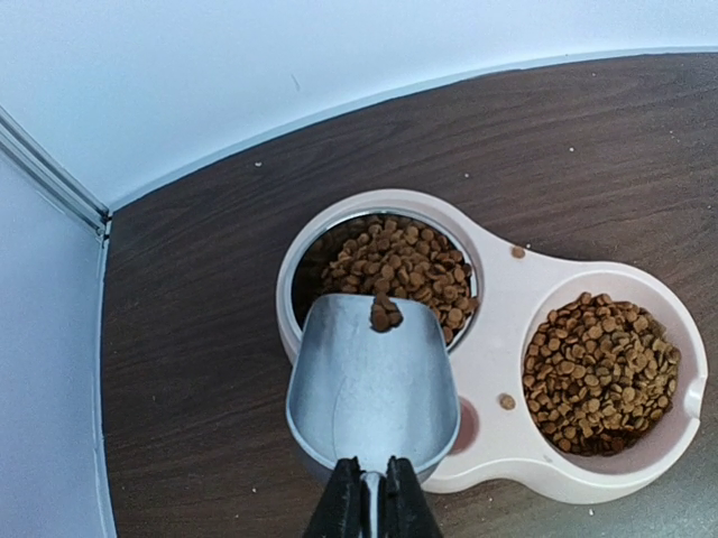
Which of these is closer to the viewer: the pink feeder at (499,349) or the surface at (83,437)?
the pink feeder at (499,349)

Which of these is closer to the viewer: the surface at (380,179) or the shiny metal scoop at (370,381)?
the shiny metal scoop at (370,381)

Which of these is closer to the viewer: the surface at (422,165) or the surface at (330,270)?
the surface at (330,270)

